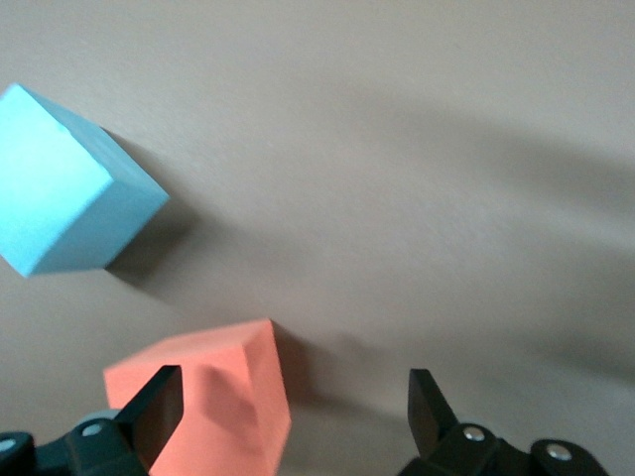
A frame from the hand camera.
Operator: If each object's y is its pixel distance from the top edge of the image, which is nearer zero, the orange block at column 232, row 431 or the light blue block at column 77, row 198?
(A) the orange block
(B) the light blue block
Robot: B
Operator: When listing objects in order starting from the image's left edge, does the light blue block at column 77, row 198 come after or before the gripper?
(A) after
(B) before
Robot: B
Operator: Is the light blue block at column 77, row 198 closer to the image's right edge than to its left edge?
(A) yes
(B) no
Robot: B
